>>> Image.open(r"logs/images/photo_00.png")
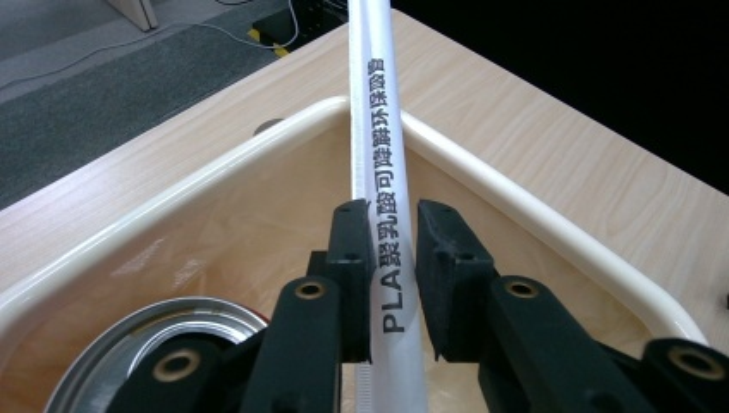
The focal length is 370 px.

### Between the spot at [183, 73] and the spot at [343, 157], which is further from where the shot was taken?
The spot at [183, 73]

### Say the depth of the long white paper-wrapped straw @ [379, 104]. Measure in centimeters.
Approximately 13.0 centimetres

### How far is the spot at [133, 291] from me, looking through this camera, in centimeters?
Approximately 10.8 centimetres

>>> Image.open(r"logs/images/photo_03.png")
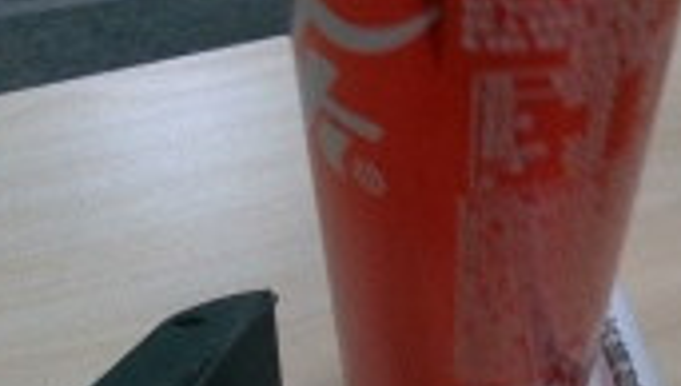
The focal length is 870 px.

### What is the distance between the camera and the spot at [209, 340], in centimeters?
Approximately 9.0 centimetres

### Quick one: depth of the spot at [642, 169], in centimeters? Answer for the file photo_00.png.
Approximately 35.5 centimetres

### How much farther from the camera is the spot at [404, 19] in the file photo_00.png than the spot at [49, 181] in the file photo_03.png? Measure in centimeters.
17.8 centimetres

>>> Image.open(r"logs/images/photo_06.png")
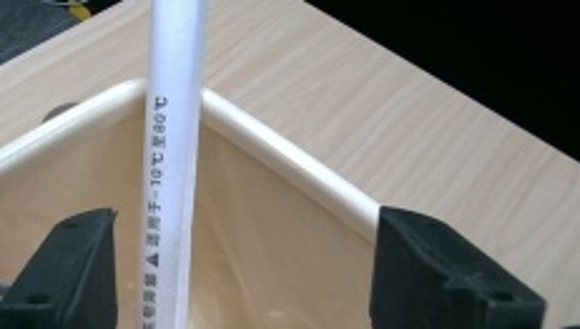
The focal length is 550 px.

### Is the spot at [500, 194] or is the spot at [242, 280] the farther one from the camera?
The spot at [500, 194]

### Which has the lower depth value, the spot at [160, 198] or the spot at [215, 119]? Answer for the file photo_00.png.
The spot at [160, 198]

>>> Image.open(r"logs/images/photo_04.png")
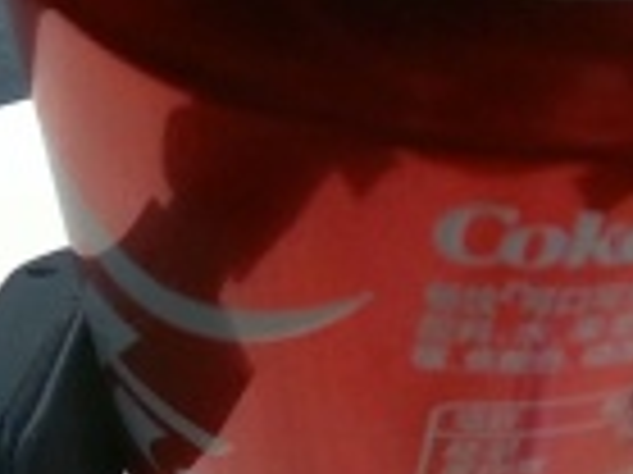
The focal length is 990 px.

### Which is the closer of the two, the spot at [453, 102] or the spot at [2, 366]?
The spot at [453, 102]

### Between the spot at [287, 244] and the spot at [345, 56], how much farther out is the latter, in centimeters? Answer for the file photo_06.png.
Approximately 26.2 centimetres

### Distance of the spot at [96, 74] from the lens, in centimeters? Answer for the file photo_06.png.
Approximately 39.4 centimetres

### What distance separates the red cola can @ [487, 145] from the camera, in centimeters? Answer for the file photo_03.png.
Approximately 11.4 centimetres

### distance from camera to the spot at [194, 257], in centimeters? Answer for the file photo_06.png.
Approximately 24.8 centimetres

